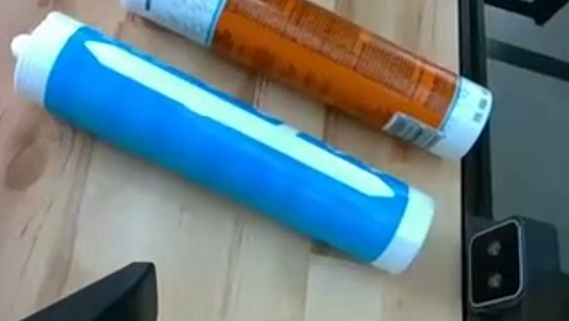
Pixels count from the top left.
Determine the distance from the surface at (207,57) to the surface at (377,150). (Unit: inches)

4.7 inches

The surface at (377,150) closer than 10 inches to the lens? (Y/N)

N

Order the surface at (478,63) and the surface at (207,57) by distance to the camera: which is closest?

the surface at (207,57)

